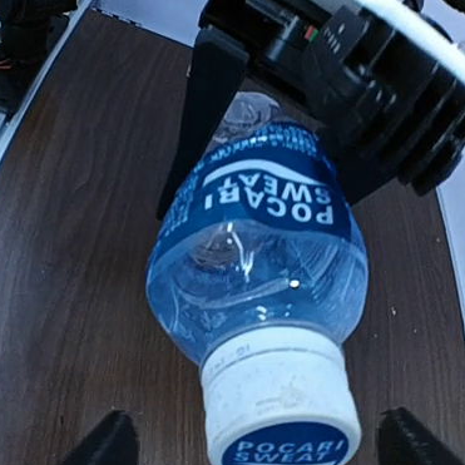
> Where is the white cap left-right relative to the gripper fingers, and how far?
Right 0.004 m
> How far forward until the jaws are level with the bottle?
0.020 m
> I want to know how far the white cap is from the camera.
0.066 m
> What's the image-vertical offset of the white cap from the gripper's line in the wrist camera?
Up 0.027 m
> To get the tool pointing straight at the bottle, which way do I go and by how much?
Left 0.000 m and up 0.035 m
